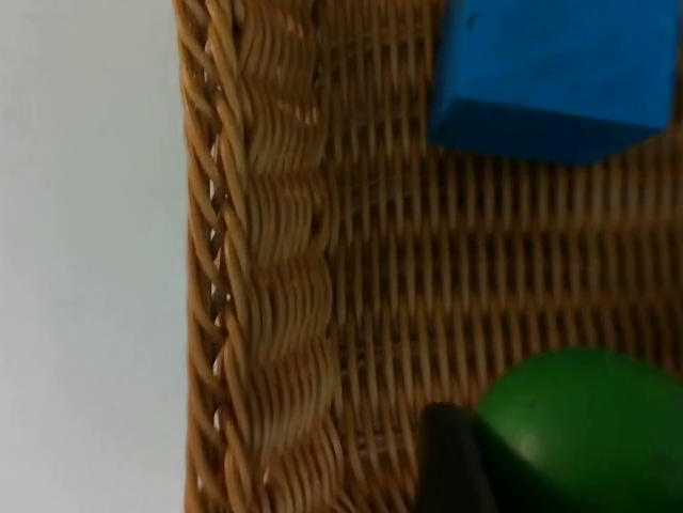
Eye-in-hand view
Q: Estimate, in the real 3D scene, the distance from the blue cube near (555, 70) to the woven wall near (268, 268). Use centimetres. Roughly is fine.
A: 8 centimetres
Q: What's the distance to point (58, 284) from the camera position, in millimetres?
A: 211 millimetres
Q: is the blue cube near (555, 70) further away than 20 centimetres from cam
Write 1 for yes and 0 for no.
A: 0
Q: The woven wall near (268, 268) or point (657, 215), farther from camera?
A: point (657, 215)
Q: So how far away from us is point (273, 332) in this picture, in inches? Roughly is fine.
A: 7 inches
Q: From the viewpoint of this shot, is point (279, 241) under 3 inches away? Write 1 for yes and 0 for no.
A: 0
